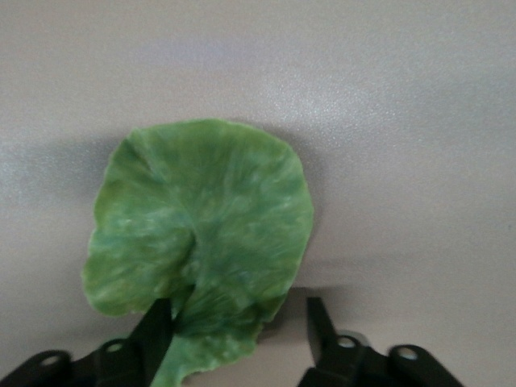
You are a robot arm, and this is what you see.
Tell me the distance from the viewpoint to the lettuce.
~144 millimeters
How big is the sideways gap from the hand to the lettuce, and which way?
18 millimeters to the left
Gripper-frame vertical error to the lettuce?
39 millimeters up
